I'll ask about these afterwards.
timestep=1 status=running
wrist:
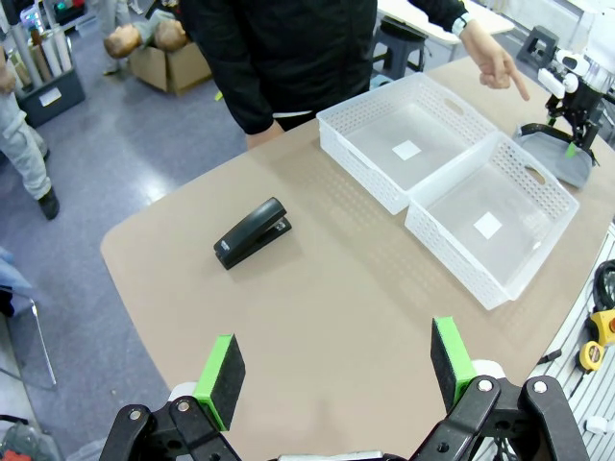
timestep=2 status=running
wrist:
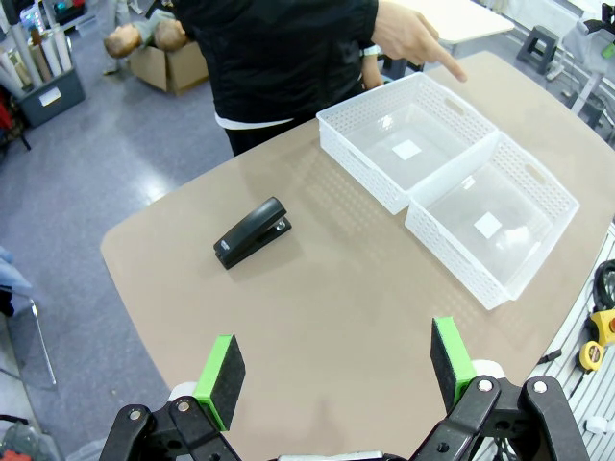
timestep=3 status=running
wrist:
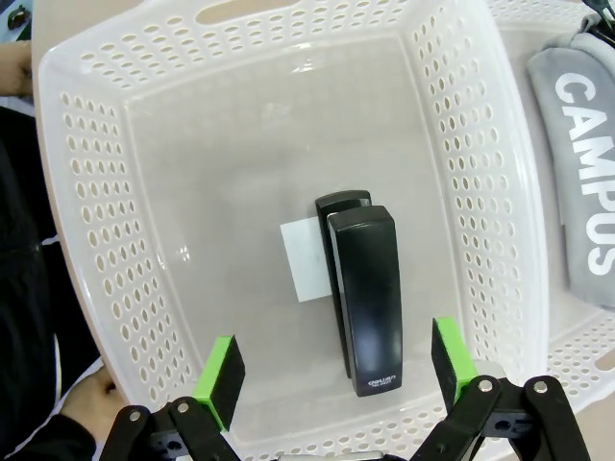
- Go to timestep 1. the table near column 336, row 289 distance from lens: 48.7 cm.
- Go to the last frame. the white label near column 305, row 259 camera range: 21.2 cm.
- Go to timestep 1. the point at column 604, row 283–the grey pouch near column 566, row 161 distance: 32.0 cm.
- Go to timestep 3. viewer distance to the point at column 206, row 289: 20.8 cm.
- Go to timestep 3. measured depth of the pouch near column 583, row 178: 19.4 cm.
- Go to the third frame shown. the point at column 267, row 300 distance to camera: 21.3 cm.
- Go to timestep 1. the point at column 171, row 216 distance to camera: 53.8 cm.
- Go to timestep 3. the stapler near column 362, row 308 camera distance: 16.3 cm.
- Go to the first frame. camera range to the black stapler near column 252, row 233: 47.5 cm.
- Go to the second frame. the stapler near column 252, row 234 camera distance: 47.6 cm.
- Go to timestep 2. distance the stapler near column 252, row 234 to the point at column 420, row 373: 29.7 cm.
